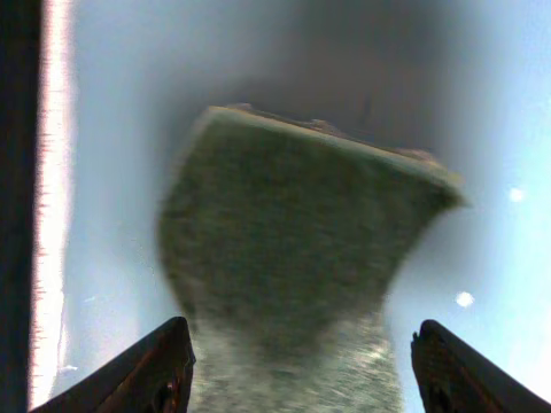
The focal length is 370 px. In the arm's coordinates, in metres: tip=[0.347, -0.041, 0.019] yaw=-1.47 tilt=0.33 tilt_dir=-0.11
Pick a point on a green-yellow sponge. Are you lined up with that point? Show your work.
Green-yellow sponge: pixel (301, 240)
Spot straight below the gripper: (299, 332)
Offset right in the image ≈ 0.001 m
Offset up in the image ≈ 0.025 m
Image right, in the arm's axes = (cos(yaw), sin(yaw)) = (cos(-1.47), sin(-1.47)) = (0.101, -0.995)
Image up, in the arm's axes = (-sin(yaw), cos(yaw)) = (0.995, 0.101)
Move = offset right × image right + offset up × image up = 0.001 × (0.101, -0.995) + 0.025 × (0.995, 0.101) = (0.025, 0.002) m
New position = tip + move = (0.347, -0.041) + (0.025, 0.002) = (0.372, -0.039) m
Distance to move = √(0.025² + 0.002²) = 0.025 m
Lined up (within 0.02 m)? 0.025 ≥ 0.02, so no
